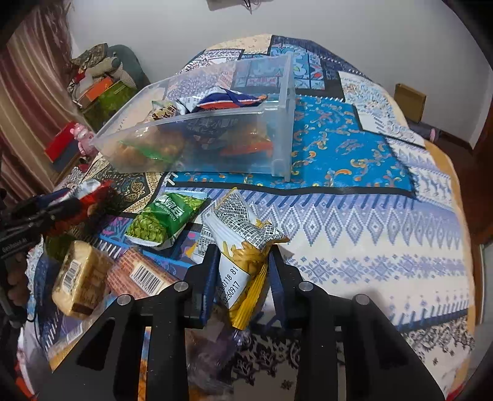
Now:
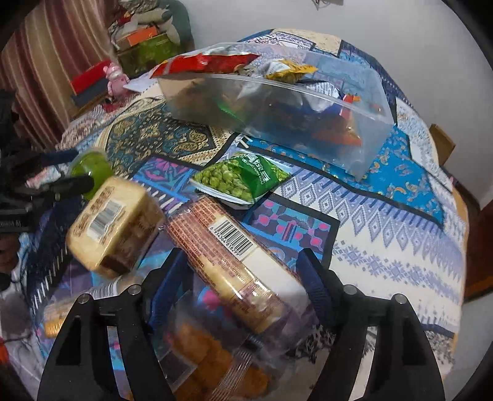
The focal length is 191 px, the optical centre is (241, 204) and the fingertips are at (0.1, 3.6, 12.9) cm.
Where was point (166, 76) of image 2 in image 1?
[103, 139]
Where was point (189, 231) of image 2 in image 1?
[118, 282]
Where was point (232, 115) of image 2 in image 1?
[157, 159]
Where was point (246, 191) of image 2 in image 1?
[158, 233]
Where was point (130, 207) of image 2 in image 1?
[83, 265]
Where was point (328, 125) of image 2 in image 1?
[232, 138]
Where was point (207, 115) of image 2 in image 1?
[141, 164]
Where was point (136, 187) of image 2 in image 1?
[87, 247]
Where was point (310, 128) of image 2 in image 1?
[220, 147]
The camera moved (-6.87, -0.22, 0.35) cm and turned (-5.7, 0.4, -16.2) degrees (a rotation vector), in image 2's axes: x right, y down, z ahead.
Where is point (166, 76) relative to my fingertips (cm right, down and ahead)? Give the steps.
In image 1: (103, 139)
Lens distortion: too large to triangulate
Estimated depth ≈ 16.3 cm
Right of the camera ≈ -8.2 cm
Down from the camera ≈ -14.1 cm
From the fingertips = (right, down, depth) - fingertips = (-8.2, -14.1, 16.3) - (0.1, 3.6, 12.9) = (-8.3, -17.7, 3.4) cm
If I closed now, would that point be between the fingertips? no
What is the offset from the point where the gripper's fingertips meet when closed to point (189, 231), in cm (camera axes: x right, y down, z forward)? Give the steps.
In image 1: (118, 282)
Lens distortion: too large to triangulate
Estimated depth ≈ 12.0 cm
Right of the camera = (x - centre x) · depth / focal length = (189 - 241) · 12.0 / 191 = -3.3 cm
Down from the camera = (y - centre y) · depth / focal length = (231 - 204) · 12.0 / 191 = 1.7 cm
From the fingertips = (right, down, depth) - fingertips = (-3.3, 1.7, 12.0) - (0.1, 3.6, 12.9) = (-3.4, -1.9, -0.9) cm
If I closed now, would that point be between the fingertips? no
